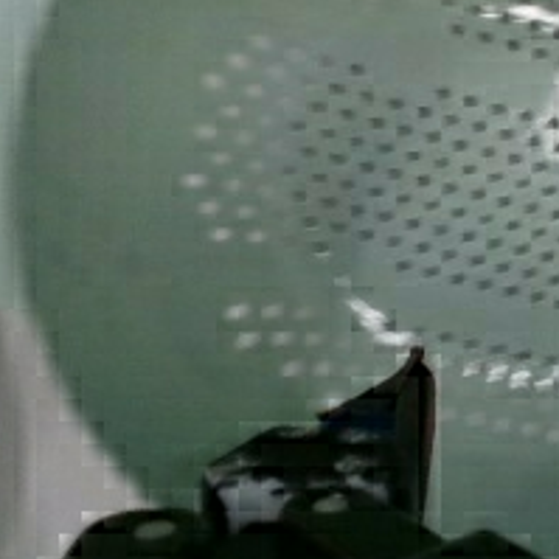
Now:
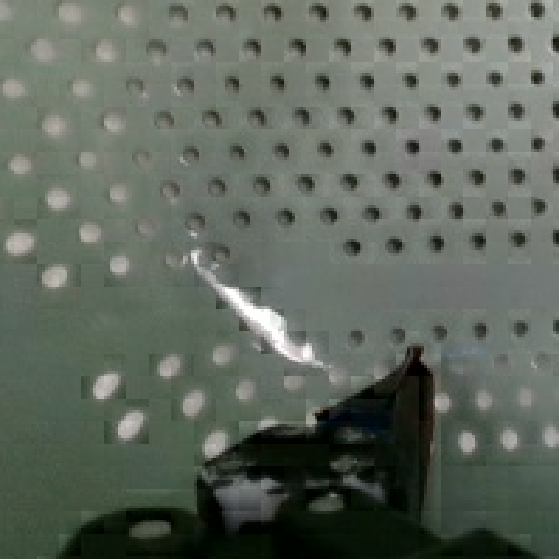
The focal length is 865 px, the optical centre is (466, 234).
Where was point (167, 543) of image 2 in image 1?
on the gripper
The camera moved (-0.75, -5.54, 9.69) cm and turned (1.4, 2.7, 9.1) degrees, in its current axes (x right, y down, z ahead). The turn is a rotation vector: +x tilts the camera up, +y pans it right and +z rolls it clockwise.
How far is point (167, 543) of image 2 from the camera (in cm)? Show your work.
In image 1: it moves with the camera, so can't triangulate
Estimated depth ≈ 9.4 cm
